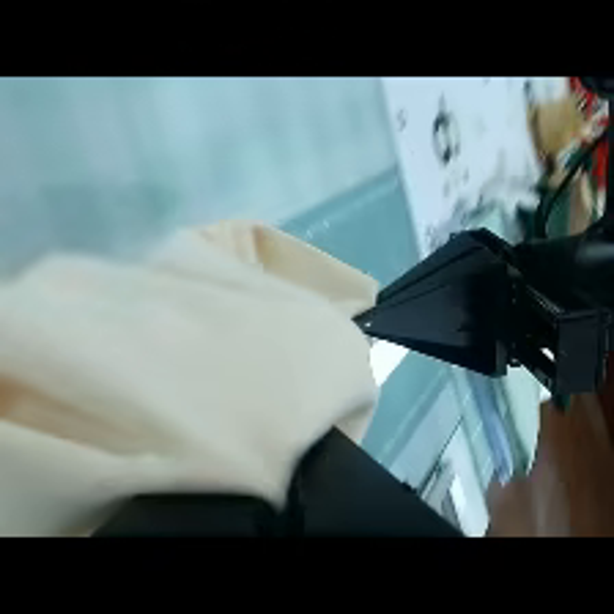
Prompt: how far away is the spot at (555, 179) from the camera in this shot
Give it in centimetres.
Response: Around 124.2 cm.

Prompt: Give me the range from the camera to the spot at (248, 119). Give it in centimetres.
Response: 51.1 cm or so.

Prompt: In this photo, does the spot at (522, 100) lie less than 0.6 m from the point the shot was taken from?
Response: no

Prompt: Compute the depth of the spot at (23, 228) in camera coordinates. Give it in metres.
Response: It's roughly 0.353 m from the lens.

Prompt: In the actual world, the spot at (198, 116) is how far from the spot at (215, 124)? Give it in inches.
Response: I'd say 0.7 in.

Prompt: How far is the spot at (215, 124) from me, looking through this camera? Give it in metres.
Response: Looks like 0.479 m.

